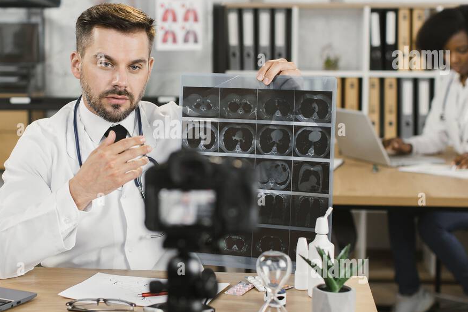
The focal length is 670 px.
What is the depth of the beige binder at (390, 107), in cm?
387.9
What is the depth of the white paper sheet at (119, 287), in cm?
144.3
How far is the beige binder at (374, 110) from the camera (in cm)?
389.1
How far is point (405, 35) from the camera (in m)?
3.850
